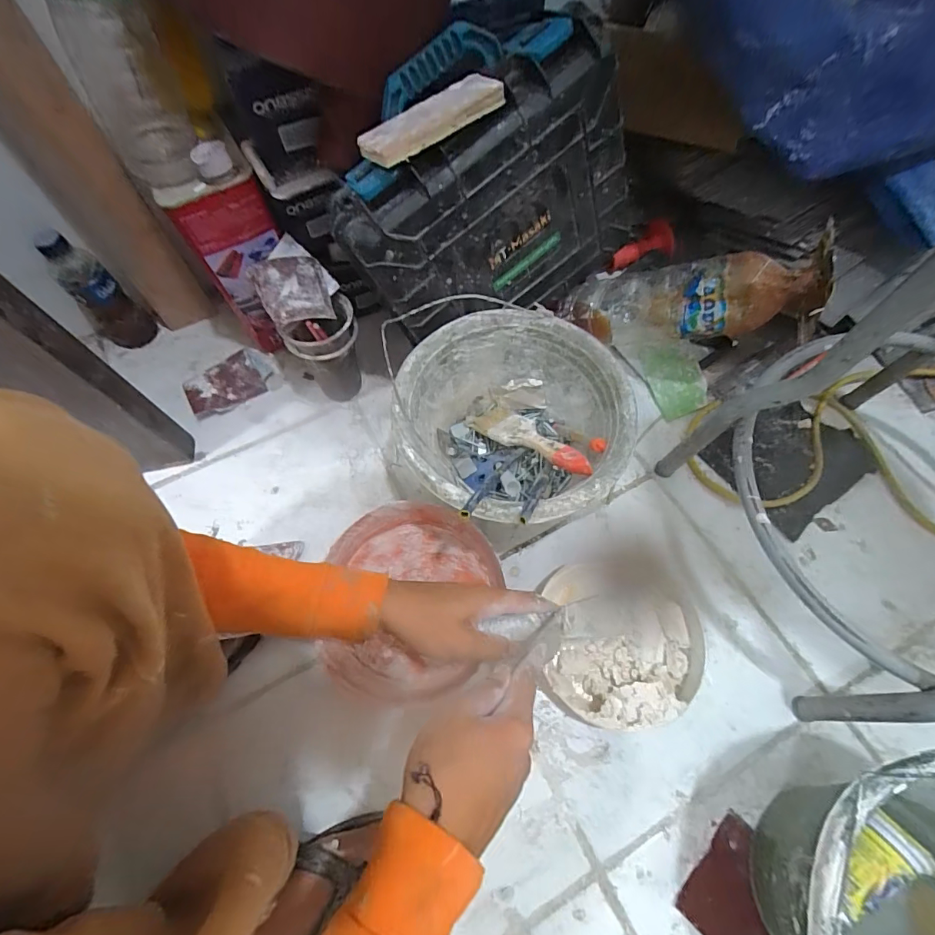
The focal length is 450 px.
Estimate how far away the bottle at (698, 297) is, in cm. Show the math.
Endpoints: (564, 318), (829, 272)
Actual span ~ 33.5 cm
Apparent span = sqrt((829 - 564)**2 + (318 - 272)**2) = 269 px
Depth = focal length * actual span / apparent span = 450 * 33.5 / 269 = 56.0 cm
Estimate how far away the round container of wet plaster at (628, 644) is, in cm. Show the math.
Endpoints: (542, 669), (704, 669)
Actual span ~ 17.7 cm
Apparent span = 704 - 542 = 162 px
Depth = focal length * actual span / apparent span = 450 * 17.7 / 162 = 49.2 cm
